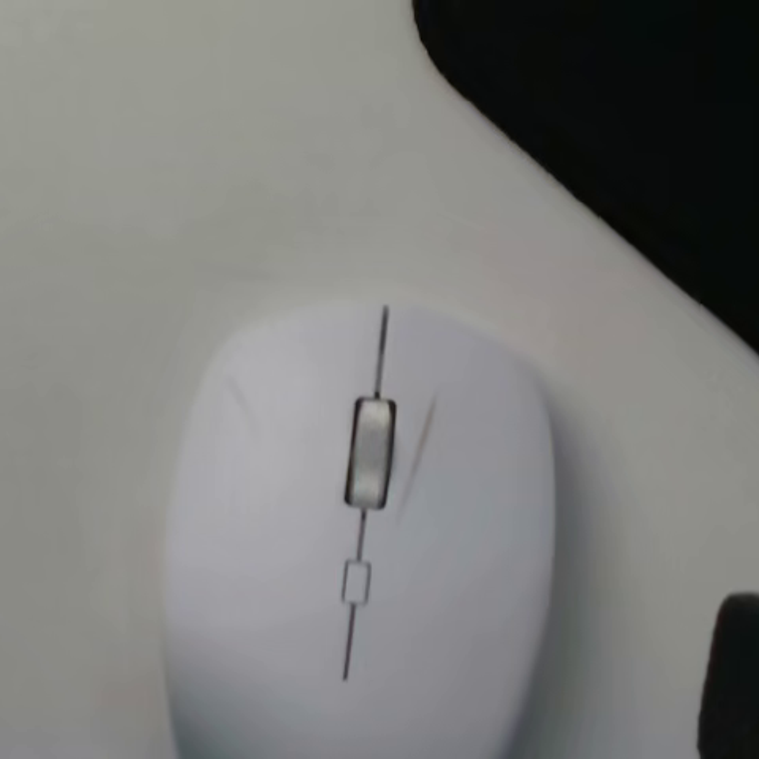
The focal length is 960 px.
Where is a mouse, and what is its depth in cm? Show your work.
Location: (361, 525)
Opposite edges: (166, 531), (554, 531)
Size in pixels = 554 − 166 = 388 px
Physical size ≈ 6.2 cm
Distance from the camera = focal length × physical size / size in pixels = 960 × 6.2 / 388 = 15.3 cm
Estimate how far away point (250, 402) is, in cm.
15.6
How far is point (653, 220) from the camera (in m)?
0.160
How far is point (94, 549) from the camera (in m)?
0.178
